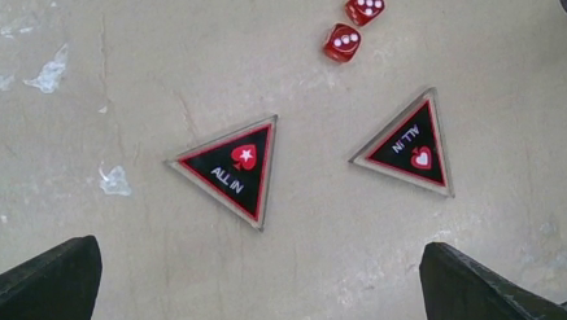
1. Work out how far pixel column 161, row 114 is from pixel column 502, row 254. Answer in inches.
My estimate is 9.4 inches.
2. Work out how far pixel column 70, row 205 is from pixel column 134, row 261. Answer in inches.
My estimate is 1.9 inches.
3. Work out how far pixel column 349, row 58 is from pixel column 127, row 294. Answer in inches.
My estimate is 7.5 inches.
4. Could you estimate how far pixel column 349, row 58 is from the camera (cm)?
Estimated at 33.4 centimeters.
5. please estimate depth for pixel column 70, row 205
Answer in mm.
Somewhere near 316 millimeters.
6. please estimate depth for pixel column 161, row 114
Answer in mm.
325 millimeters, roughly.
